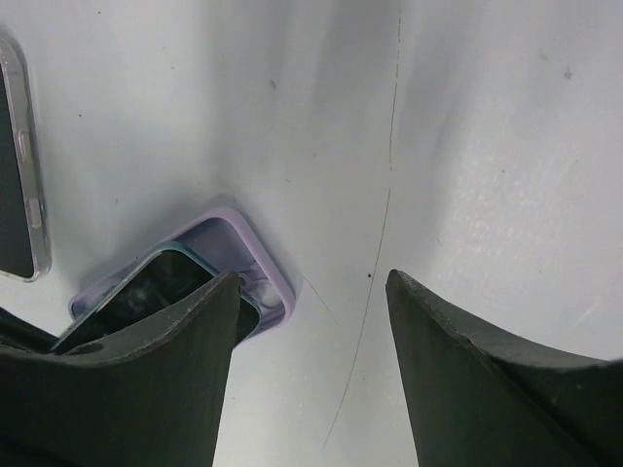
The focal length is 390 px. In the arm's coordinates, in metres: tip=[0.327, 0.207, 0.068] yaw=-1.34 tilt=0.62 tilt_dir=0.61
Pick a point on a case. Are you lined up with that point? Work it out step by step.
Case: pixel (242, 230)
Going straight down, the gripper lands at: (340, 228)
Error right in the image: about -0.054 m
Error up in the image: about -0.004 m
Image right, in the arm's axes = (cos(yaw), sin(yaw)) = (cos(-1.34), sin(-1.34)) = (0.229, -0.973)
Image up, in the arm's axes = (-sin(yaw), cos(yaw)) = (0.973, 0.229)
Move = error right * image right + error up * image up = -0.054 * (0.229, -0.973) + (-0.004) * (0.973, 0.229) = (-0.016, 0.052) m
Goal = tip + move = (0.327, 0.207) + (-0.016, 0.052) = (0.311, 0.259) m
Distance to move = sqrt((-0.016)^2 + 0.052^2) = 0.054 m
Lined up (within 0.02 m)? 0.054 >= 0.02, so no
